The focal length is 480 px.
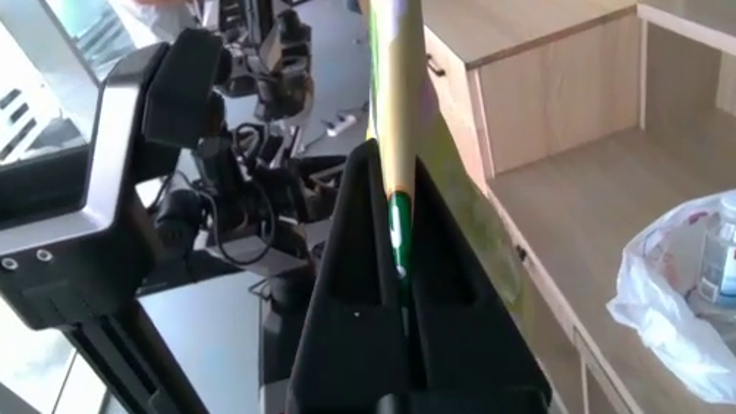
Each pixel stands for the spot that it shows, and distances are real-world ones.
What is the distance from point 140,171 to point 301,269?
1.646 feet

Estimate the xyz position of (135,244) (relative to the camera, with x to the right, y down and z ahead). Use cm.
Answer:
(-13.9, 2.2, 28.2)

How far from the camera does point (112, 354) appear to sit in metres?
0.32

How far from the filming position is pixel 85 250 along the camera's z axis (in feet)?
0.86

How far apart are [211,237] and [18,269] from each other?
0.40m

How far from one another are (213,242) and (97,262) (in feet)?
1.31

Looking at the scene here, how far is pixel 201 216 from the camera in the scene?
65.7cm

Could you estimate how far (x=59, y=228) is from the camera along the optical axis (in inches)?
9.80

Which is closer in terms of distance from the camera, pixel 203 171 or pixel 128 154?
pixel 128 154

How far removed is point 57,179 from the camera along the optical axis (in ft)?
0.85

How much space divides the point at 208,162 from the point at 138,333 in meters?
0.34

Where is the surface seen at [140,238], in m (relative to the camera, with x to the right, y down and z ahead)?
(-0.137, 0.019, 0.284)

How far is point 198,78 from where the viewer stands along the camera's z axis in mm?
222

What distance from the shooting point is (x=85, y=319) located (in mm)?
295

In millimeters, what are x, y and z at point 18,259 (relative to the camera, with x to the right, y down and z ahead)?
(-194, 29, 259)

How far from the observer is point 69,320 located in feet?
0.96

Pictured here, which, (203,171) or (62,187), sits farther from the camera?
(203,171)

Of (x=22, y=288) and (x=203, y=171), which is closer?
(x=22, y=288)

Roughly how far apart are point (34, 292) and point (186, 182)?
1.303 feet

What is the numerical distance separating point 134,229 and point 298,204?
39.6cm

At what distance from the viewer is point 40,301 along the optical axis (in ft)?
0.92
